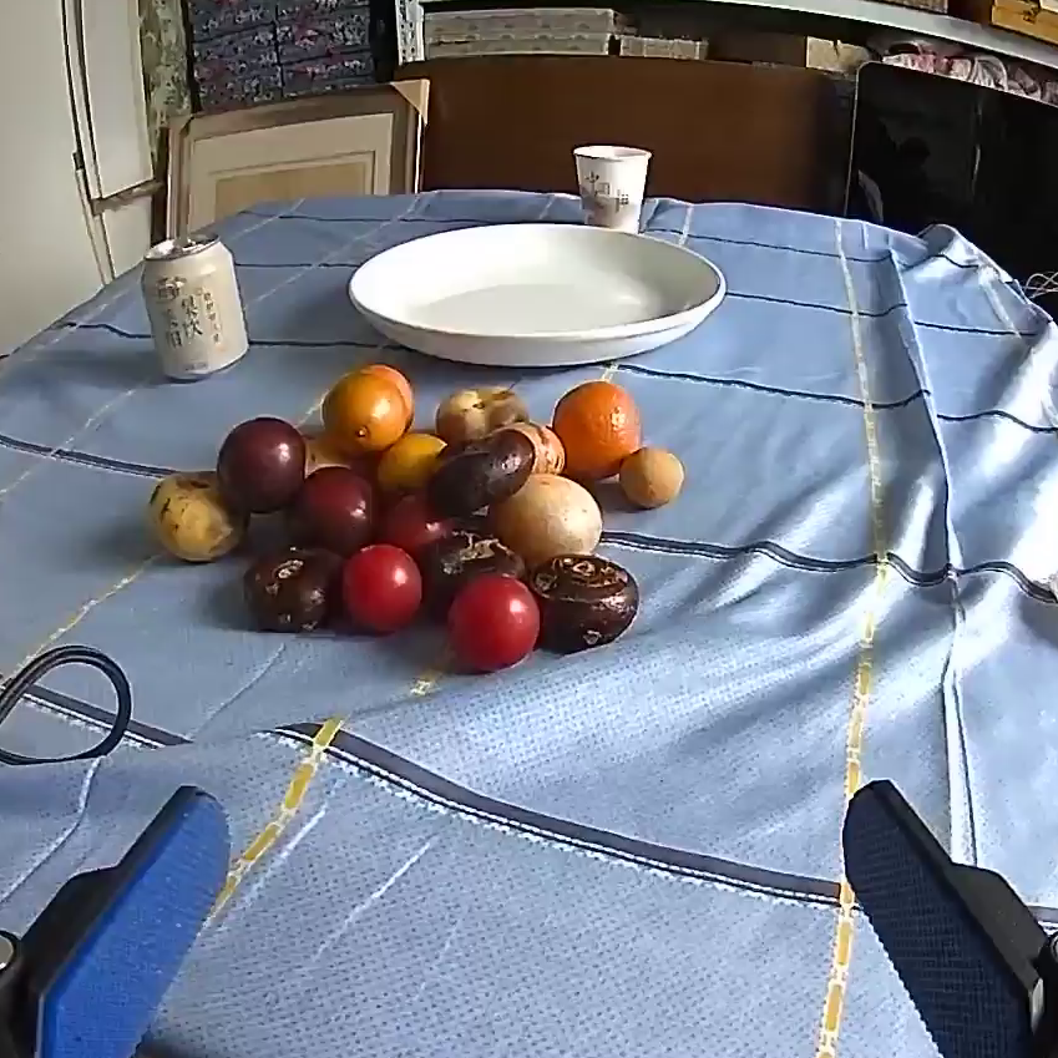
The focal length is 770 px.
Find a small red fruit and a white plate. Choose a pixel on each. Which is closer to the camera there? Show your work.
Small red fruit: at (496, 617), depth ≈ 25.5 cm
White plate: at (496, 297), depth ≈ 54.4 cm
Compare the depths: 25.5 < 54.4
Closer to the camera: small red fruit
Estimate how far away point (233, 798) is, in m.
0.199
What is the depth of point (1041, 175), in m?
1.058
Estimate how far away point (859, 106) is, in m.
1.112
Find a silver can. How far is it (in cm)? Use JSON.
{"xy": [192, 297], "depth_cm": 43.4}
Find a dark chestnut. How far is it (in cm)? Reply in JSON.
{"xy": [586, 600], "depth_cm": 27.3}
